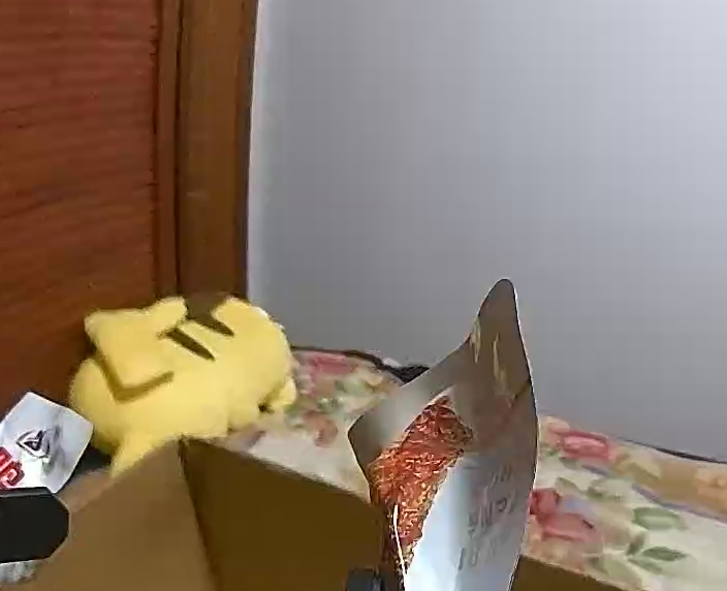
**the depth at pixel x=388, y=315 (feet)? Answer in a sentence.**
The picture puts pixel x=388, y=315 at a depth of 7.0 feet.

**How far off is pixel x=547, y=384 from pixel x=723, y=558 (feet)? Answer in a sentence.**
A string stretched from pixel x=723, y=558 to pixel x=547, y=384 would measure 3.8 feet.

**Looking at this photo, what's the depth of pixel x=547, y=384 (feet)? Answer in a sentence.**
The camera's distance to pixel x=547, y=384 comes out to 6.4 feet.

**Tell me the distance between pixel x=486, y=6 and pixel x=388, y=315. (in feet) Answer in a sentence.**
A string stretched from pixel x=486, y=6 to pixel x=388, y=315 would measure 3.5 feet.

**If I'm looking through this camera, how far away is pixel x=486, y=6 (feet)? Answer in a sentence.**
From the look of it, pixel x=486, y=6 is 5.6 feet from the camera.

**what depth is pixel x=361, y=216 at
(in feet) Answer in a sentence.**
From the viewpoint of this photo, pixel x=361, y=216 is 6.9 feet away.

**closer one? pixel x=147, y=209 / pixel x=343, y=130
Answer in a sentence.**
Checking pixel x=147, y=209 against pixel x=343, y=130, the one with less depth is pixel x=147, y=209.

